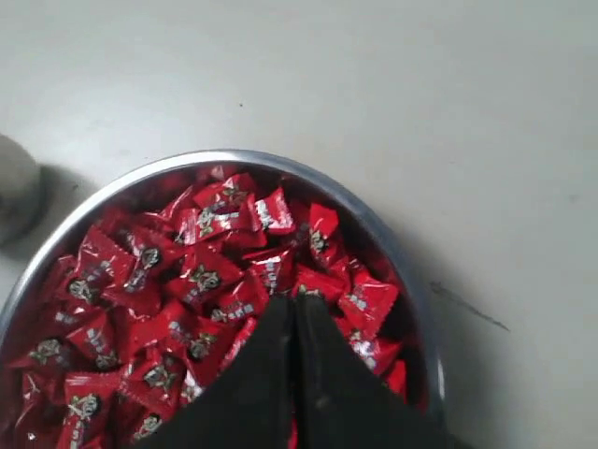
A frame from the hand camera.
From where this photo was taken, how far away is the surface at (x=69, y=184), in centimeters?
31.2 cm
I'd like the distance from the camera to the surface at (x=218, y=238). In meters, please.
0.244 m
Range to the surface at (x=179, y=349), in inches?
9.3 in
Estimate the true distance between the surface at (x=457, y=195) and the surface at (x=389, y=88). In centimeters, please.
7.7 cm
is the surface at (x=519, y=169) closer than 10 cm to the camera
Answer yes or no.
no
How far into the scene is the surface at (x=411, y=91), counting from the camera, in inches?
10.8 in
